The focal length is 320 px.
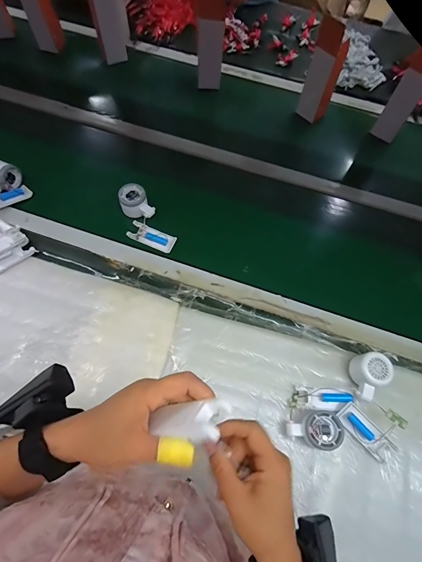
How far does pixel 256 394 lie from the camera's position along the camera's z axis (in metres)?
0.562

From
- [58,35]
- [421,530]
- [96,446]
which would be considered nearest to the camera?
[96,446]

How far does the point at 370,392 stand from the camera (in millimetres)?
531

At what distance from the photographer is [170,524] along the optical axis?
29.1cm

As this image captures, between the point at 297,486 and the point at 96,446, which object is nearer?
the point at 96,446

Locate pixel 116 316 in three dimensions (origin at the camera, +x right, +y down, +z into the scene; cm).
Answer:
(-17.8, 6.7, 59.7)

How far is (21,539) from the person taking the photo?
22.8cm

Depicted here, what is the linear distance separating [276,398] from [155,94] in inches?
40.44

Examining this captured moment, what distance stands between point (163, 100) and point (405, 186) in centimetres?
81.6

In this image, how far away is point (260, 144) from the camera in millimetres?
951

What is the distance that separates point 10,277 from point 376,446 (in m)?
0.734

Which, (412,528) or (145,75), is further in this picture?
(145,75)

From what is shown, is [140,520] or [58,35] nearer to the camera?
[140,520]

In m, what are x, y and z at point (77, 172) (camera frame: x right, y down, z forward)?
(-0.398, -0.323, 0.940)

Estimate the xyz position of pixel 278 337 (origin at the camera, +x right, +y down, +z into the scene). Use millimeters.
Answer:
(128, 107, 603)

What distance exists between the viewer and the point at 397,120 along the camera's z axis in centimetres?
80.7

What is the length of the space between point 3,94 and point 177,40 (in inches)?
22.20

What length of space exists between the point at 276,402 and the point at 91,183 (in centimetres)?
81.7

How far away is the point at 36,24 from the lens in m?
0.885

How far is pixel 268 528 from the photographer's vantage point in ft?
0.933

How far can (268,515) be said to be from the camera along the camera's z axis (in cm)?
28.6

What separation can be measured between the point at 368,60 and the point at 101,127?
2.708 feet

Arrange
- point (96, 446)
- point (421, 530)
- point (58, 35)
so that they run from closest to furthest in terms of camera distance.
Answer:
1. point (96, 446)
2. point (421, 530)
3. point (58, 35)
